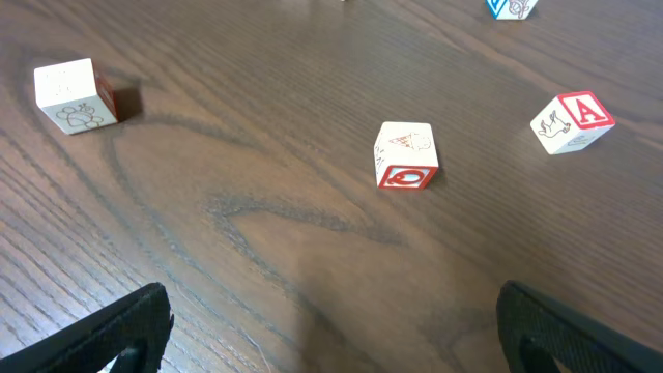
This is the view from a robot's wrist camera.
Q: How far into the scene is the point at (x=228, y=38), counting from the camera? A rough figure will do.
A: 26 cm
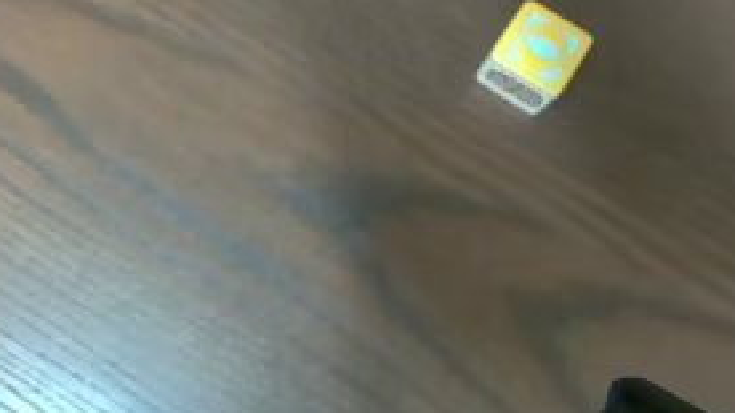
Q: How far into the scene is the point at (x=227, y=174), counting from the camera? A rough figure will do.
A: 36 cm
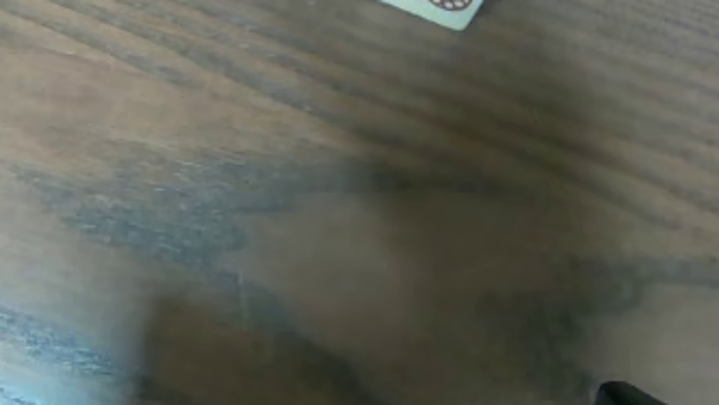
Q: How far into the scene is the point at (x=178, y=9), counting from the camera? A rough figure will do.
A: 19 cm
